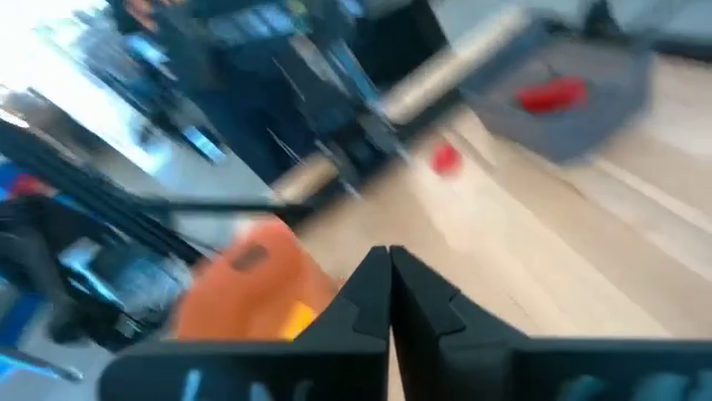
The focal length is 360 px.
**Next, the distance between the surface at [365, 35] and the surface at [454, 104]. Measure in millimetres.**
2003

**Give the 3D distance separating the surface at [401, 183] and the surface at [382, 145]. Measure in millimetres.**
85

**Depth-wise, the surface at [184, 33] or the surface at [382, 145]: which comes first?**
surface at [184, 33]

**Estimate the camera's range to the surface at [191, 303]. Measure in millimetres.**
477

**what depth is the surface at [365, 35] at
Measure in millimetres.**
2368

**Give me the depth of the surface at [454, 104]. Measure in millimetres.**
594

